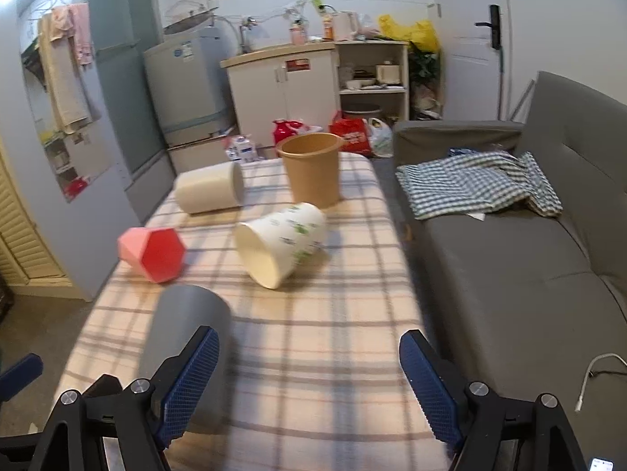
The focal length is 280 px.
Input: In this wrist-camera image, is the checked cloth at (328, 448) farther from the camera than the tan cup at (311, 159) or closer to it?
Output: closer
Input: Based on the image, is the white printed paper cup at (271, 244) less than 40 mm across?
Output: no
Input: Down or up: in the picture, where is the checked cloth at (328, 448) compared with the tan cup at (311, 159)?
Output: down
Input: Picture-wise, does getting the checked cloth at (328, 448) to the white printed paper cup at (271, 244) require moving it down or up?
Output: up
Input: For the checked cloth at (328, 448) to reach the white printed paper cup at (271, 244), which depth direction relative to the camera is needed: farther or closer?
Output: farther
